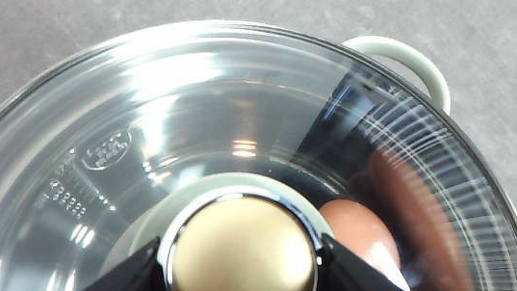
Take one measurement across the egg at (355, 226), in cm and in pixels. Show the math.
True size ≈ 4.9 cm
Endpoints: (326, 204), (399, 260)
Size in the image = √((399 − 326)² + (260 − 204)²) = 92 px
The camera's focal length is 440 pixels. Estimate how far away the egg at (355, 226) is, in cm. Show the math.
Depth = focal length × true size ÷ size in the image = 440 × 4.9 ÷ 92 = 23.4 cm
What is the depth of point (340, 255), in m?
0.11
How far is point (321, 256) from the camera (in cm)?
11.5
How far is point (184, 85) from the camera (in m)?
0.21
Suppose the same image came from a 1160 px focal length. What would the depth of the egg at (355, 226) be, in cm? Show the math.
Depth = focal length × true size ÷ size in the image = 1160 × 4.9 ÷ 92 = 61.8 cm
